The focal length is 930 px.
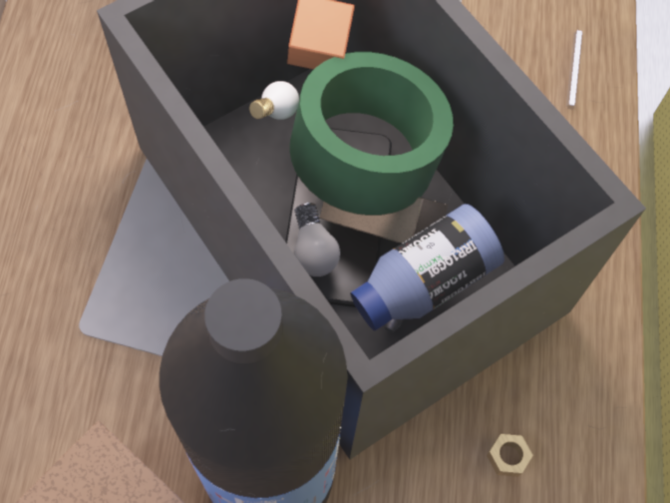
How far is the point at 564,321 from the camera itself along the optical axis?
0.699 metres

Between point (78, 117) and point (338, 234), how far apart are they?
24.0cm

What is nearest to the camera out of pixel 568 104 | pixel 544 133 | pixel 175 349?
pixel 175 349

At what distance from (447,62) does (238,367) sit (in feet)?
1.091

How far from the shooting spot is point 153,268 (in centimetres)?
70.4

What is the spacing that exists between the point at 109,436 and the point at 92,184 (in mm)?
250

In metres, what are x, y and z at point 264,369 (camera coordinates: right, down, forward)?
(-0.029, 0.048, 0.381)

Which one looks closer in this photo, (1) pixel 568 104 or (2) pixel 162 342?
(2) pixel 162 342

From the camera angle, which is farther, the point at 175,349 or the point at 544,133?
the point at 544,133

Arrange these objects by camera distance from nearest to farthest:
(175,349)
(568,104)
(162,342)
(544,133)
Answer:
(175,349)
(544,133)
(162,342)
(568,104)

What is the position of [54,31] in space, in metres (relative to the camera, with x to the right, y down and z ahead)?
(-0.241, -0.189, 0.796)

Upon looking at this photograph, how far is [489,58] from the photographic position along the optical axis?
1.921ft

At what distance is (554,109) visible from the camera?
0.571 meters

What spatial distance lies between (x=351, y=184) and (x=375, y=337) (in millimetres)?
138

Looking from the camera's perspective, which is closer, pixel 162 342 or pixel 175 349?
pixel 175 349

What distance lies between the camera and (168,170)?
675 mm

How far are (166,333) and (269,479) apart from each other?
0.261 m

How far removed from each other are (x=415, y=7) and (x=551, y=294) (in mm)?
214

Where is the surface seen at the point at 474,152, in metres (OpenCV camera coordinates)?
(0.100, -0.071, 0.669)

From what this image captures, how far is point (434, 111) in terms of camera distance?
621mm

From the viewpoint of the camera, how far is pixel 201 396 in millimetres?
398

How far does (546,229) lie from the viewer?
63.5 cm

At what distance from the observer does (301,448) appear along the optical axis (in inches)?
16.45
